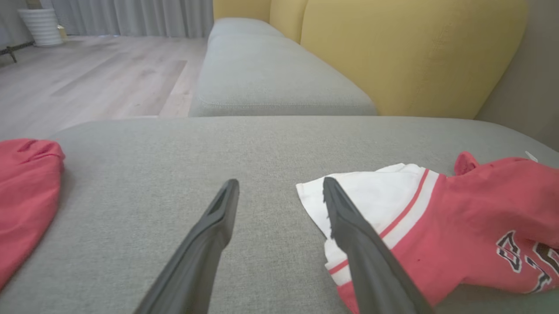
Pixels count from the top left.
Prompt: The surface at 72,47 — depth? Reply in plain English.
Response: Looking through the camera, the surface at 72,47 is about 225.6 centimeters away.

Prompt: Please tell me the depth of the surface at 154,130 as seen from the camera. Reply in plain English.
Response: The image puts the surface at 154,130 at a depth of 35.3 centimeters.

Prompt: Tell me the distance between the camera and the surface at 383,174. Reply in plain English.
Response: The camera sees the surface at 383,174 at a depth of 21.7 centimeters.

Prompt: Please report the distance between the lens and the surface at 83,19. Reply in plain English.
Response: The distance between the lens and the surface at 83,19 is 271.7 centimeters.

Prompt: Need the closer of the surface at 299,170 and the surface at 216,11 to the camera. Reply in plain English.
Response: In the depth comparison of the surface at 299,170 and the surface at 216,11, the closer one is the surface at 299,170.

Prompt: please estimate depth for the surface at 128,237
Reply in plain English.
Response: Measured from the camera, the surface at 128,237 is 19.3 centimeters away.

